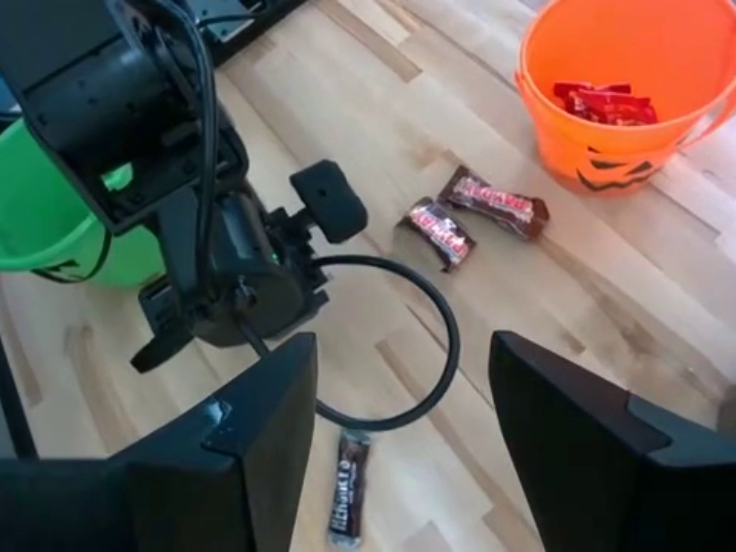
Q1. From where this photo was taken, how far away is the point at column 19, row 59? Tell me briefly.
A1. Depth: 220 millimeters.

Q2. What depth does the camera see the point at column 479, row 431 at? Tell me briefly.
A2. About 387 millimeters from the camera.

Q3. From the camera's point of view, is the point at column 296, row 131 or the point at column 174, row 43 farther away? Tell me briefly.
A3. The point at column 296, row 131.

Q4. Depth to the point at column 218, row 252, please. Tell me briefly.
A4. Around 243 millimeters.

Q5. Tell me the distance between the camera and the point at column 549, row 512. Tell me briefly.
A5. Depth: 83 millimeters.

